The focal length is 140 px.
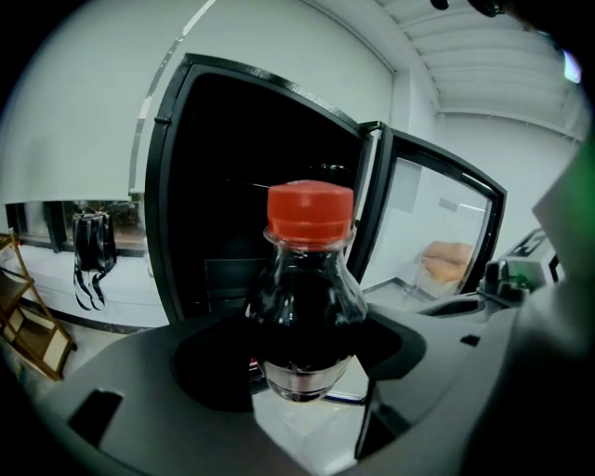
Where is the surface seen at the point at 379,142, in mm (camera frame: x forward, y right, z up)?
(221, 158, 185)

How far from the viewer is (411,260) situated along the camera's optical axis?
160.5 centimetres

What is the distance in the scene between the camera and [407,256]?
158.9 cm

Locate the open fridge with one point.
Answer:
[232, 185]

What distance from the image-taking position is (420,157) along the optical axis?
0.216 metres

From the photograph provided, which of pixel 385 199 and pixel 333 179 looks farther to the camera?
pixel 333 179

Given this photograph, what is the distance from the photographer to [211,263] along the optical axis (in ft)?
1.497

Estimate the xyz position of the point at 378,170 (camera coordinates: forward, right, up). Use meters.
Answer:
(0.231, 0.152, 0.127)

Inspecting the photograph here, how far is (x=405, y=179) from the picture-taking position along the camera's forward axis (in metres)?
0.251

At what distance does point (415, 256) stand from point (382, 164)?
77.55 inches

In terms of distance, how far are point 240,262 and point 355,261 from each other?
41.6 cm

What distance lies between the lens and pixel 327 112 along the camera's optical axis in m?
0.193

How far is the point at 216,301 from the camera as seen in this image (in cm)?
49.3

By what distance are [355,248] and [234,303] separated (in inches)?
21.04

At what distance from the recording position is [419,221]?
1415 mm

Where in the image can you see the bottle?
[304, 298]

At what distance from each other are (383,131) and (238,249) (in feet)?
1.780
